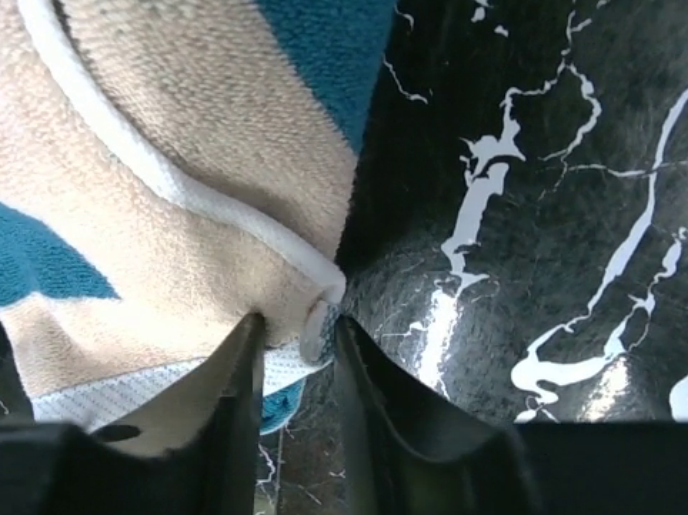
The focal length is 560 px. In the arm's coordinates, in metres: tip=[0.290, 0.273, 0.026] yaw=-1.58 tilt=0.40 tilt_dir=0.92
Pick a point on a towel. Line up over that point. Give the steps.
Towel: pixel (110, 97)
Going straight down, the gripper lands at: (298, 327)
Error right in the image: about -0.022 m
Error up in the image: about 0.071 m
Image right, in the arm's axes = (cos(yaw), sin(yaw)) = (cos(-1.58), sin(-1.58)) = (-0.009, -1.000)
Image up, in the arm's axes = (-sin(yaw), cos(yaw)) = (1.000, -0.009)
Move = error right * image right + error up * image up = -0.022 * (-0.009, -1.000) + 0.071 * (1.000, -0.009) = (0.071, 0.021) m
Goal = tip + move = (0.290, 0.273) + (0.071, 0.021) = (0.361, 0.294) m
Distance to move = sqrt(0.071^2 + 0.021^2) = 0.074 m
Lined up before the move (within 0.02 m)? 0.074 >= 0.02, so no
